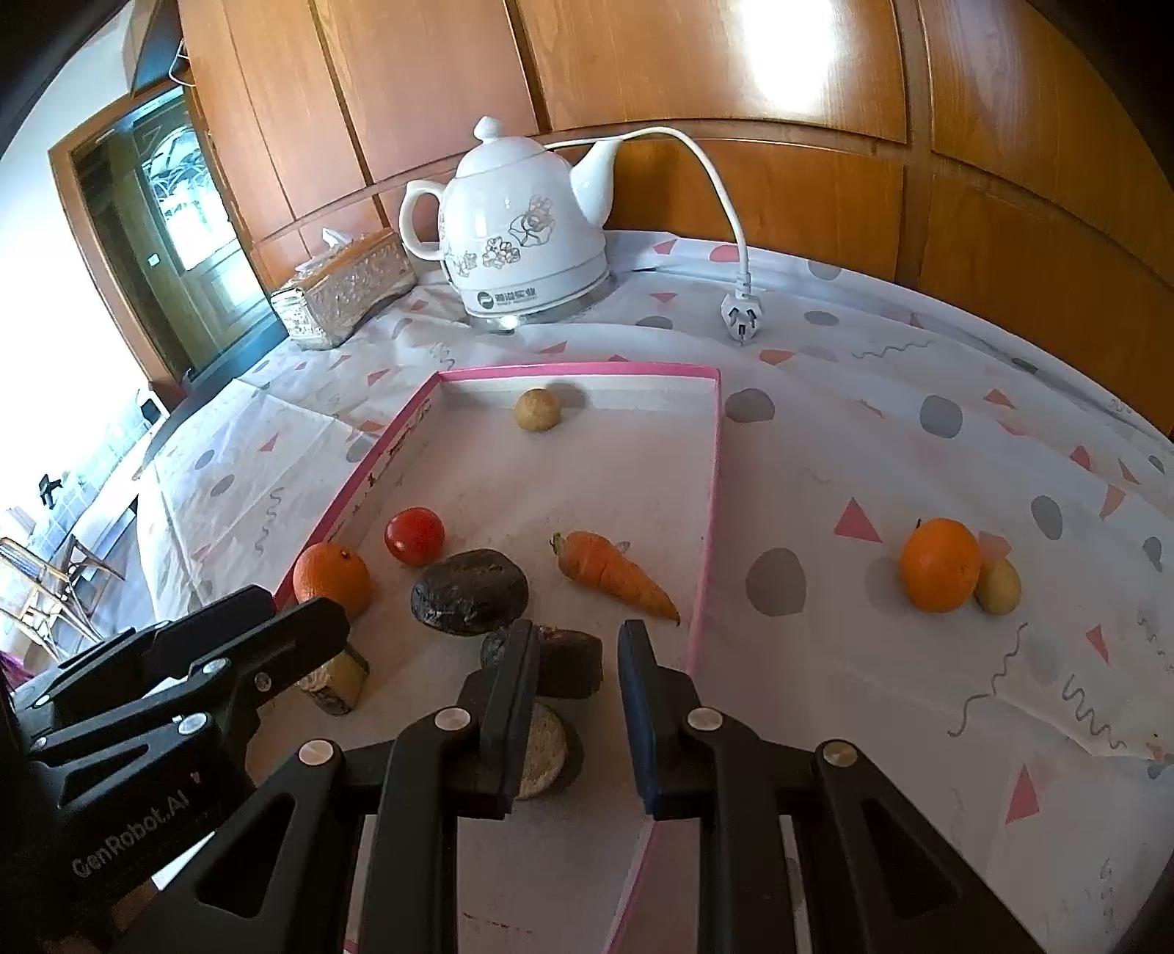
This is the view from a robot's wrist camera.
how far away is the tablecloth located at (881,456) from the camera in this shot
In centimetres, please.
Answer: 20.7 centimetres
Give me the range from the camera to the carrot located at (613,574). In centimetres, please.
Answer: 17.7 centimetres
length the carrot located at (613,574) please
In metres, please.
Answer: 0.052 metres
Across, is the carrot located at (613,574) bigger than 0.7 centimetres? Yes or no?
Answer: yes
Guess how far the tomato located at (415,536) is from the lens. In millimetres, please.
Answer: 202 millimetres
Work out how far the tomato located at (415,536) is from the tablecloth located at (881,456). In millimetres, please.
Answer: 247 millimetres
